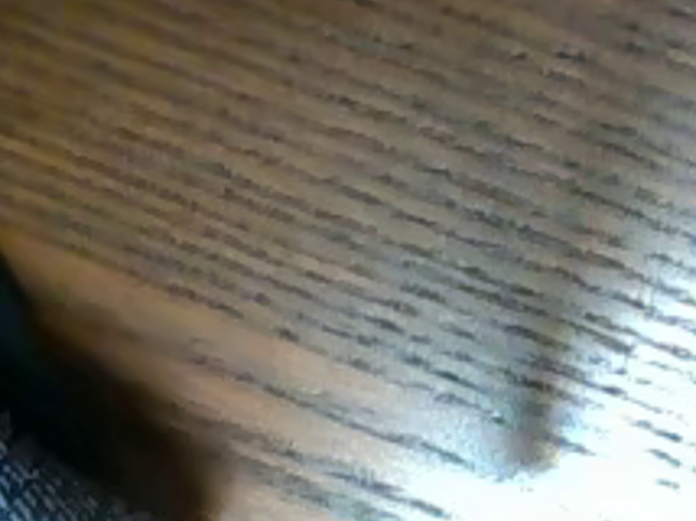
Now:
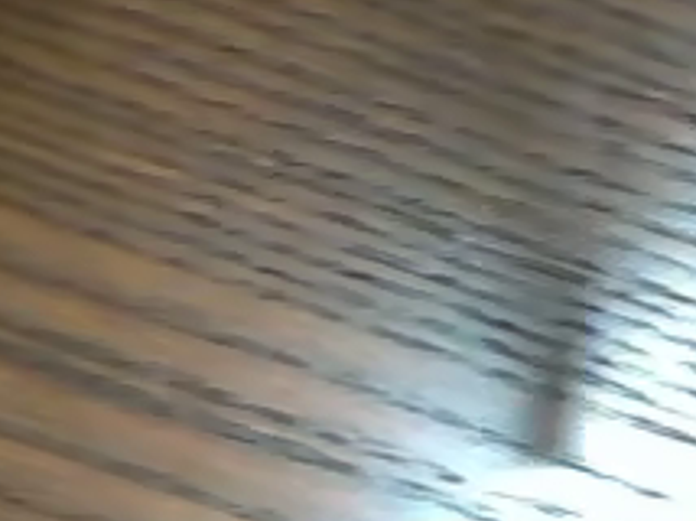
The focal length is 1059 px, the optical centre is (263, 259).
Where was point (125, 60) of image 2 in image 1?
[334, 174]
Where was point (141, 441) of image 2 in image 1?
out of view
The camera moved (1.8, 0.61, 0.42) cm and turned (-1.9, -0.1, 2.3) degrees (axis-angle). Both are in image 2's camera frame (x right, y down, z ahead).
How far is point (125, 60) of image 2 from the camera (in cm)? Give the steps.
Same point in image 1: (334, 174)
Lens distortion: small
Without the rotation = (334, 174) rotated by (1.9, 0.1, -2.3) degrees = (332, 136)
Shift in x = 332 - 125 = 207 px
Pixels from centre = 332 - 263 = 69 px
Depth = (focal length × move right - pixels from centre × move ahead) / shift = (1059 × 1.8 - 69 × 0.42) / 207 = (1906.2 - 28.98) / 207 = 1877.22 / 207 = 9.1 cm
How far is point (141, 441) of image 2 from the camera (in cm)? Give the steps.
Same point in image 1: out of view, so can't triangulate
Estimated depth ≈ 11.1 cm
